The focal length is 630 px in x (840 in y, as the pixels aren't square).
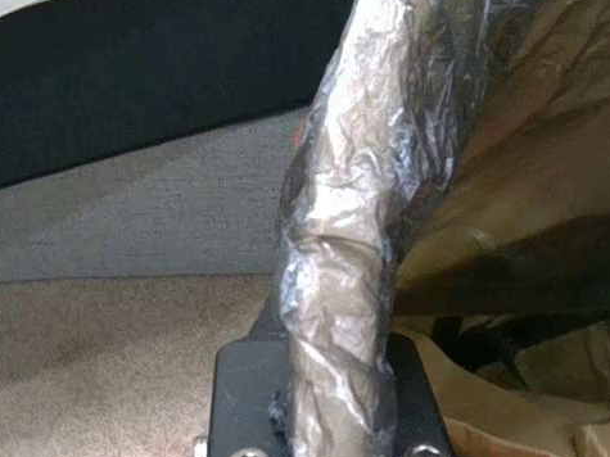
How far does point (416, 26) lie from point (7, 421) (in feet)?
2.265

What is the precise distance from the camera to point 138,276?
78.3cm

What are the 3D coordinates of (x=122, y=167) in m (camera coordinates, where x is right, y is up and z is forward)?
(-0.195, 0.049, 0.662)

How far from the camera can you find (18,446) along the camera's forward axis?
26.01 inches

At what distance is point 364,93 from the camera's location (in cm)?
11.4

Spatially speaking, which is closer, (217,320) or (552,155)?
(552,155)

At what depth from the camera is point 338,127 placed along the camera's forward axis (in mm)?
114

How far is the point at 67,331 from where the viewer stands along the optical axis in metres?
0.745

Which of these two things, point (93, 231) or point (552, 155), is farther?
point (93, 231)

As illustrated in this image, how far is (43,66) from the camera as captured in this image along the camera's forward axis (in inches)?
20.23

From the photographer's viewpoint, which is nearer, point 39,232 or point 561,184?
point 561,184

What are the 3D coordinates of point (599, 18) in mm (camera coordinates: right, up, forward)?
(80, 43, 180)

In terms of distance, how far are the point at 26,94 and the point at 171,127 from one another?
0.438 feet

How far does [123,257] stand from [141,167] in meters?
0.133

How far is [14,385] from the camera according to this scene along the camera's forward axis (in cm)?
70.3

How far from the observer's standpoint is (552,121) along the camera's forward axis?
20.1 cm

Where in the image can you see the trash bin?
(342,232)

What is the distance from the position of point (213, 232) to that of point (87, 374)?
0.632 feet
